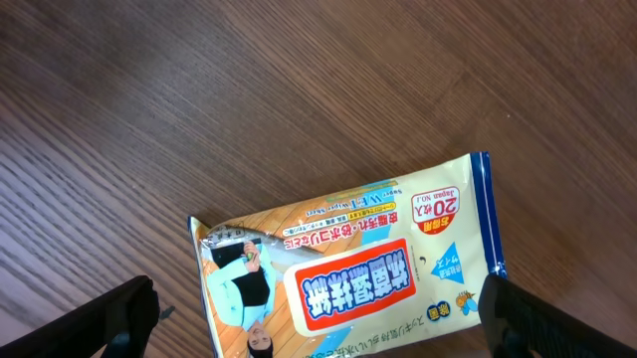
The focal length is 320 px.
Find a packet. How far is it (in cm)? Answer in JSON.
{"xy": [343, 273], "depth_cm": 21.4}
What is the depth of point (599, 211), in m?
0.28
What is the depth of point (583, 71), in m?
0.27
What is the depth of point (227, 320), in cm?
21.0
